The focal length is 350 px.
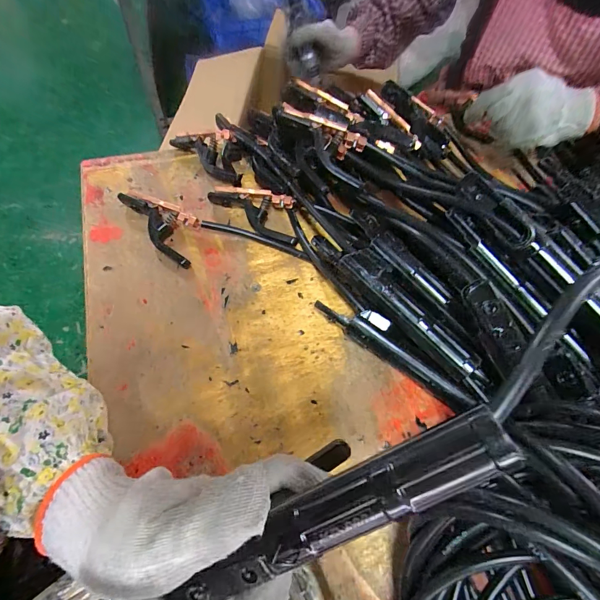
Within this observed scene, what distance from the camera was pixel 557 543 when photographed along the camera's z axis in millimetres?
183

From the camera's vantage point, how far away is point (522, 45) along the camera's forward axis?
1.667 feet

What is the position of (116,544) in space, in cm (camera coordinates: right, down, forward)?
(-9.0, 11.9, 16.9)

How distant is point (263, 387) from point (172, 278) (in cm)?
15.6

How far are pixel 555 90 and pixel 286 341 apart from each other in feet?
1.35

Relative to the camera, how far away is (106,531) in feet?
0.57

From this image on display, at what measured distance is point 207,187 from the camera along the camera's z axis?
43.3 centimetres

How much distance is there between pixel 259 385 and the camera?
0.33 meters

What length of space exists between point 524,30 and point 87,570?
745 mm

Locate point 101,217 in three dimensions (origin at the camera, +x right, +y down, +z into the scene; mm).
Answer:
(-229, -96, 400)

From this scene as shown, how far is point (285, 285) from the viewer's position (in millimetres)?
382

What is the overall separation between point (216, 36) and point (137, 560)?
7.310 ft

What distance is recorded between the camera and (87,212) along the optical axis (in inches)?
15.80

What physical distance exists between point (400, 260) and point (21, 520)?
0.33 metres

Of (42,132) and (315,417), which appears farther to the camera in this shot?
(42,132)

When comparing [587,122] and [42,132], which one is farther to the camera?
[42,132]

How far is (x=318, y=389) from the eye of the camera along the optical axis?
0.33 meters

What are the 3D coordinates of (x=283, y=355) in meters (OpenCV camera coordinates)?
(-0.016, 0.056, 0.345)

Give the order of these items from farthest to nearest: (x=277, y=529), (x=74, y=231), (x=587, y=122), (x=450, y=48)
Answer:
(x=450, y=48)
(x=74, y=231)
(x=587, y=122)
(x=277, y=529)

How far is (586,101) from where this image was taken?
1.274 feet

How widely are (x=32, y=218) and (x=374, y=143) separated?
55.71 inches

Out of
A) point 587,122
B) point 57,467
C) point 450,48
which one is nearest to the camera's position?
point 57,467

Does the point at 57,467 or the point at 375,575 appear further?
the point at 375,575
